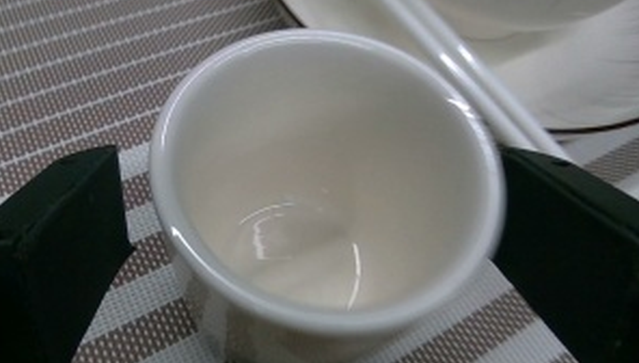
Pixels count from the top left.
1. Answer this for the image: the chopsticks @ x=437, y=50 closer to the camera than the point at x=352, y=292? True or false?
false
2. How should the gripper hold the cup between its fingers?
Grip it gently and evenly on both sides, as its smooth, glossy surface could slip or chip.
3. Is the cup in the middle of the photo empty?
Yes, it looks empty.
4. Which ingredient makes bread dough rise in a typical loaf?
Yeast
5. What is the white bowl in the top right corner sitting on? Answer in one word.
Plate
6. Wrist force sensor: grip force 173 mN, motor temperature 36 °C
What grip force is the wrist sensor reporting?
173 mN
